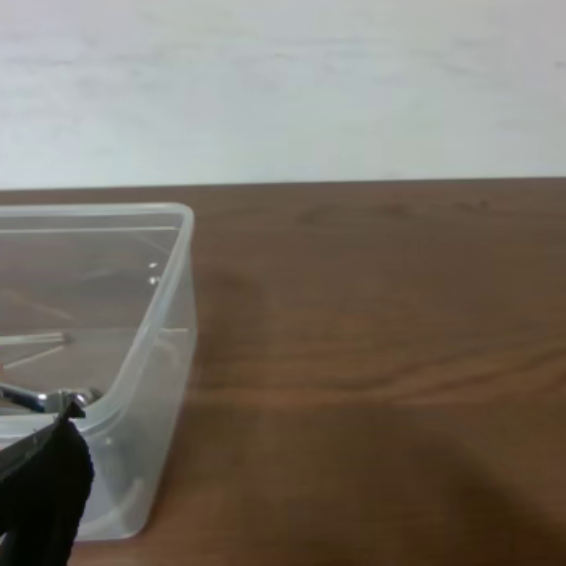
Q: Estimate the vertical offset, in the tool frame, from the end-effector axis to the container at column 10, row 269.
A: down: 7.2 centimeters
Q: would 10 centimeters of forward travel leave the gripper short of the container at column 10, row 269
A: yes
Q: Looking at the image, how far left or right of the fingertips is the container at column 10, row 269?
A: left: 22.0 centimeters
